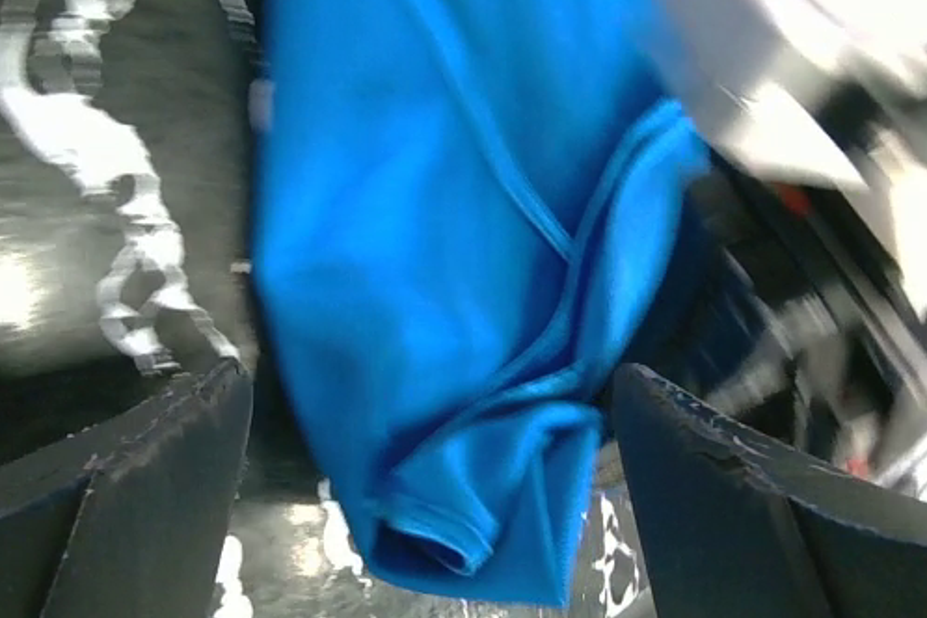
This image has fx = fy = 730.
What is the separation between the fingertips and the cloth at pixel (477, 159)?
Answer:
9.3 cm
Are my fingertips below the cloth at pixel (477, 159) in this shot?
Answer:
yes
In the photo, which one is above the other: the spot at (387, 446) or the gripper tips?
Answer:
the gripper tips
